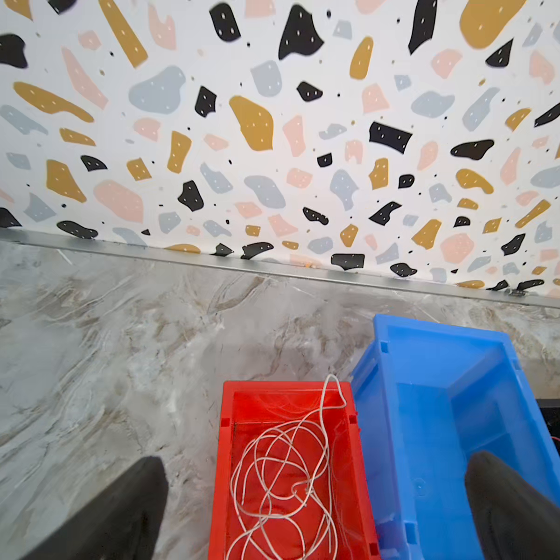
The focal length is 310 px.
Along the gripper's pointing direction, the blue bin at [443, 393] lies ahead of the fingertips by 239 millimeters.
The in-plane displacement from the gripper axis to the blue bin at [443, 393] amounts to 163 millimeters right and 202 millimeters down.
